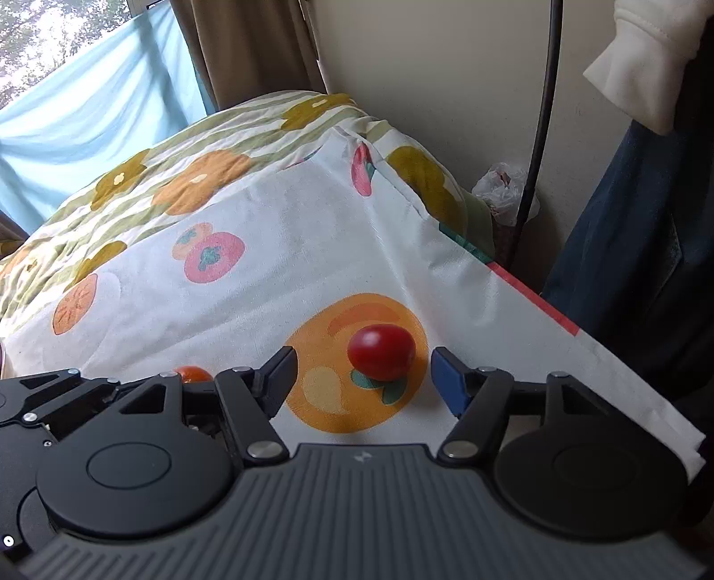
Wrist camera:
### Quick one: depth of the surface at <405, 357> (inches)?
about 6.4 inches

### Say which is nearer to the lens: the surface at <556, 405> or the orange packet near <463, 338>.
I can't tell, because I don't see any orange packet.

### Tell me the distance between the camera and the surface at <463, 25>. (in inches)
about 22.0 inches

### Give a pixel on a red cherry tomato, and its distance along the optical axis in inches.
<382, 351>, 6.4 inches

